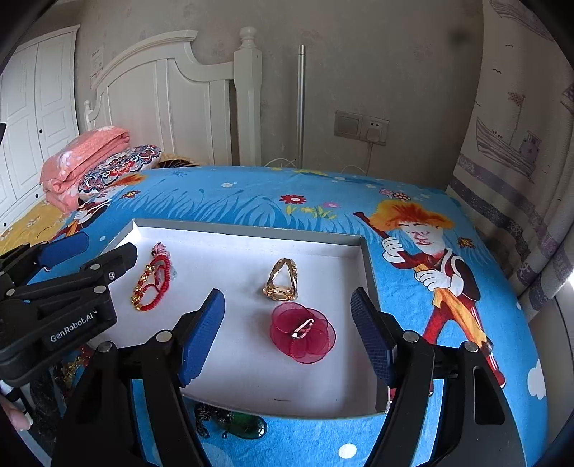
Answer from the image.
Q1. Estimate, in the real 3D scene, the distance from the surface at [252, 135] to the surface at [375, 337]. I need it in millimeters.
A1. ~757 millimeters

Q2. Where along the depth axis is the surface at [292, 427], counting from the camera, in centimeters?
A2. ~11.0 centimeters

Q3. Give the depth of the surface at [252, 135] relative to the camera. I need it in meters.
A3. ~0.705 meters

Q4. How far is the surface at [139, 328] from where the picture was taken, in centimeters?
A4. ~15.9 centimeters

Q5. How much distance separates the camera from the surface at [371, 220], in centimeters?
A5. ~30.6 centimeters

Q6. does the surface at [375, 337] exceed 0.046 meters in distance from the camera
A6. yes

